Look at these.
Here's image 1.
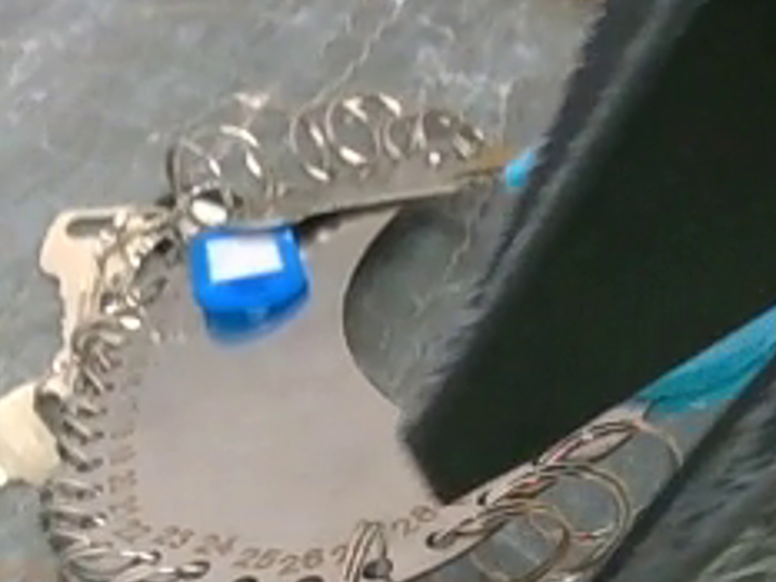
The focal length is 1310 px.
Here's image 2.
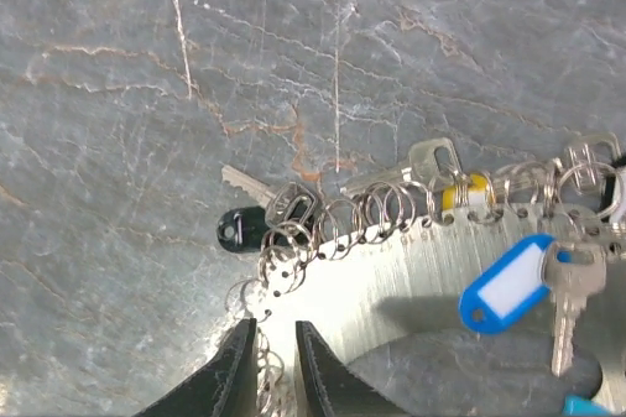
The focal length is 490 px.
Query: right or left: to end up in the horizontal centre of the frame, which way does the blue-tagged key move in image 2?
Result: Left
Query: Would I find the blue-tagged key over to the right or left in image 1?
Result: Left
